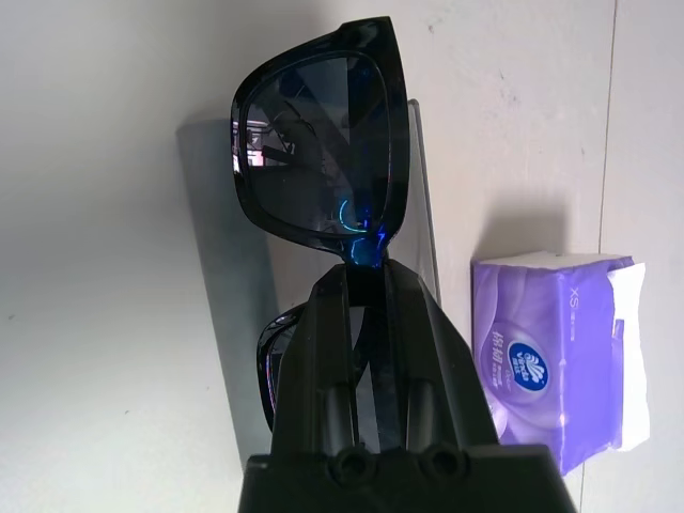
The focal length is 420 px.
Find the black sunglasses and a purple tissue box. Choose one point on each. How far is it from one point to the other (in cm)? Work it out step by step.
Black sunglasses: pixel (320, 149), depth: about 12.5 cm
Purple tissue box: pixel (556, 359), depth: about 22.3 cm
Offset in the image plane: about 15.0 cm
Depth offset = 22.3 - 12.5 = 9.8 cm
Distance = sqrt(offset in the image plane^2 + depth offset^2) = sqrt(15.0^2 + 9.8^2) = 17.9 cm
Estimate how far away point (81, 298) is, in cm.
15.4
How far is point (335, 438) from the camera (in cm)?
7.8
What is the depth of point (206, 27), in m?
0.176
